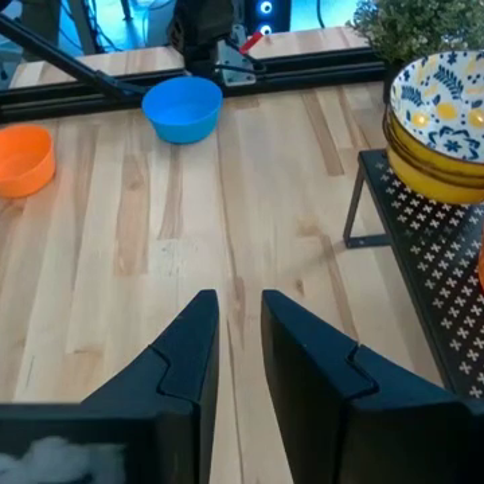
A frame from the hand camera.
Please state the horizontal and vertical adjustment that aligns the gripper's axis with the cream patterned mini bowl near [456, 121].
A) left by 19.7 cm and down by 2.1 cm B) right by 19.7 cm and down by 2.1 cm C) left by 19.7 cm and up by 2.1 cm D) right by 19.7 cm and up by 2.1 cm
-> D
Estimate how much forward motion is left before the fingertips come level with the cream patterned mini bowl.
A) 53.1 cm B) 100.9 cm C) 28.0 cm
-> C
